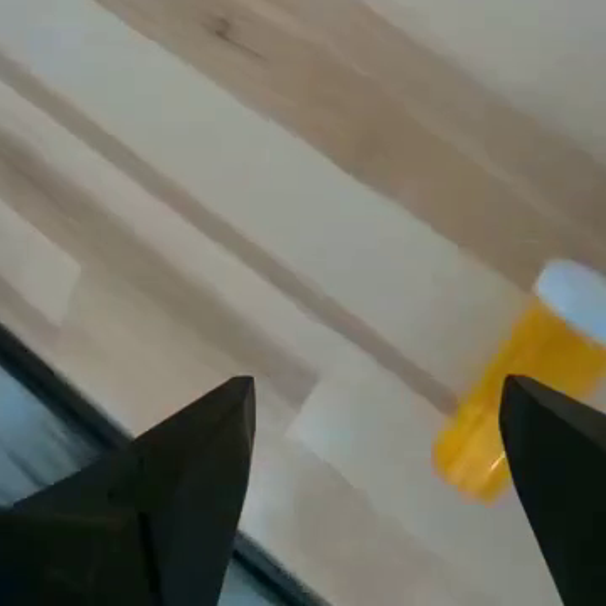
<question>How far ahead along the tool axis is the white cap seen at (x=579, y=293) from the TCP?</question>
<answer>2.8 cm.</answer>
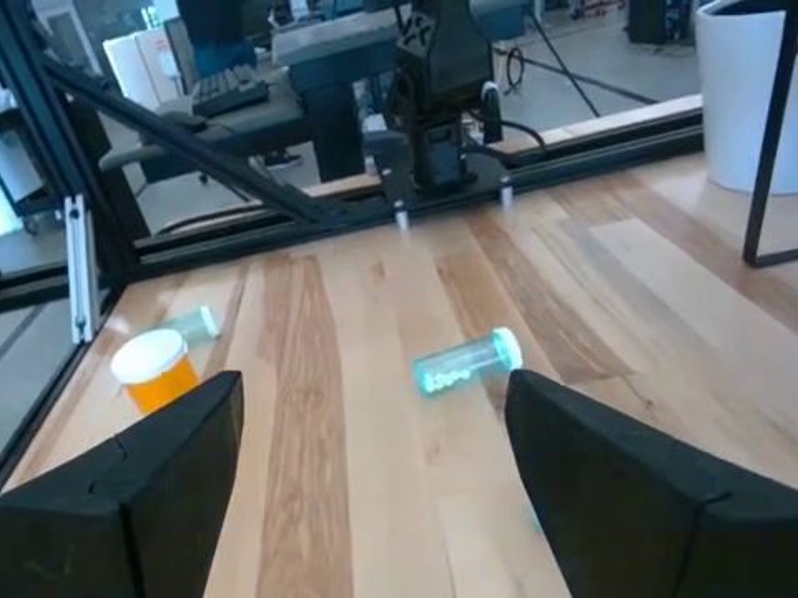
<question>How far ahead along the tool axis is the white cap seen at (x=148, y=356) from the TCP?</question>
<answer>19.6 cm.</answer>
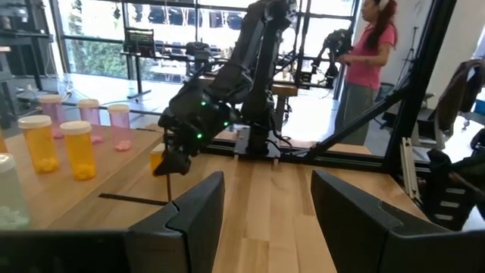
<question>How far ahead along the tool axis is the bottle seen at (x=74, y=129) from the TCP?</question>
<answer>13.4 cm.</answer>
